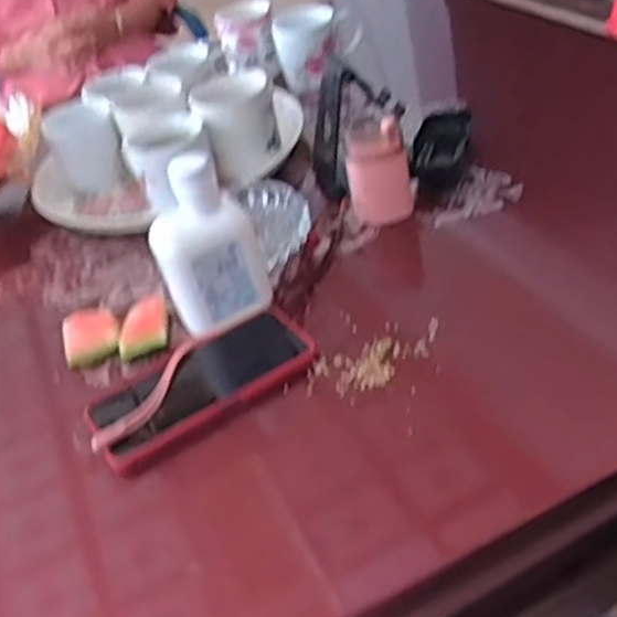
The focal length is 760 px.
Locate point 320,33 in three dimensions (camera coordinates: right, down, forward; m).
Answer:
(0.014, -0.326, 0.894)

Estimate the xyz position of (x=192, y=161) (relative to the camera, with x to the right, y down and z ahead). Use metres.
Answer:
(-0.083, -0.106, 0.542)

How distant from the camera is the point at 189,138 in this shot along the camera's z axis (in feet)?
2.459

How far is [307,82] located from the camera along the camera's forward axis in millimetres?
931

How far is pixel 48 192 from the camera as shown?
814 millimetres

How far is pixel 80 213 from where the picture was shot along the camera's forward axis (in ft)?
2.537

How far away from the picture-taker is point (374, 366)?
53.7 cm

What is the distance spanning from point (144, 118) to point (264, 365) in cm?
30.8

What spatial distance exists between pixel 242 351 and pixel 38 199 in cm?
33.5

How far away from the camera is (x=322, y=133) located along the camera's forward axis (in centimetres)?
72.9

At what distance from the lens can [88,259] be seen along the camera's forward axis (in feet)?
2.473

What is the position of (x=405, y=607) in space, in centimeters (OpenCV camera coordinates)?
(5.5, 16.8, 43.1)

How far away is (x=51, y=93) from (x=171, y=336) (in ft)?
3.806

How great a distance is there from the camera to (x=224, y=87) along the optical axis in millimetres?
767

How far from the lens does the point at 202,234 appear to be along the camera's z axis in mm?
551
